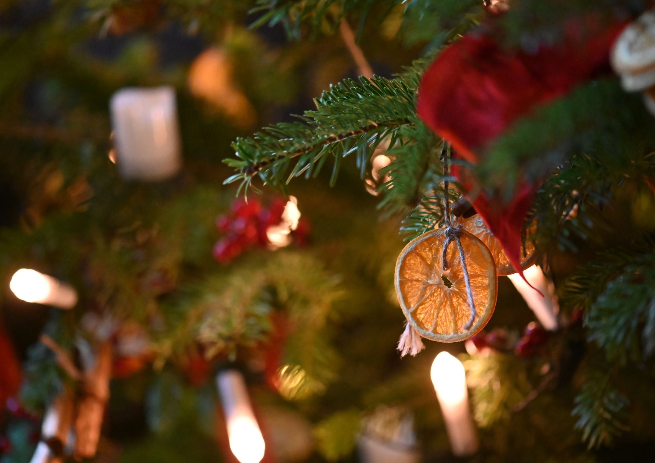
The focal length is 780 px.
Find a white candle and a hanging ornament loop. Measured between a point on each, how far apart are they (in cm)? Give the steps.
White candle: at (454, 402), depth ≈ 65.0 cm
Hanging ornament loop: at (454, 236), depth ≈ 42.5 cm
Difference across the image ≈ 14.4 cm
Depth difference = 65.0 − 42.5 = 22.5 cm
Total distance = √(difference across the image² + depth difference²) = √(14.4² + 22.5²) = 26.7 cm
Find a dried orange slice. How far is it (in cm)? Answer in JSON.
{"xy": [446, 286], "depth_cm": 44.0}
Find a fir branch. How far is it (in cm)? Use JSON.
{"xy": [328, 132], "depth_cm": 42.3}
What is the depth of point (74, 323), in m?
0.784
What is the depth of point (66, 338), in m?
0.768
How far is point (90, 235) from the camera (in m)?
0.804
